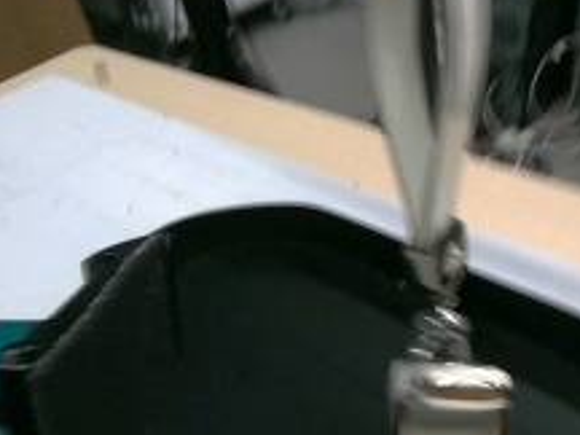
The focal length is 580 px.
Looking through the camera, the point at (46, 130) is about 506 millimeters away.
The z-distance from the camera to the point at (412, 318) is 267 millimeters.
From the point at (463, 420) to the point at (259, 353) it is 108 millimeters.
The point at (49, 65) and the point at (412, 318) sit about 566 millimeters from each other.
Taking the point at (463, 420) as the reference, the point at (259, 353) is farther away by 79 millimeters.
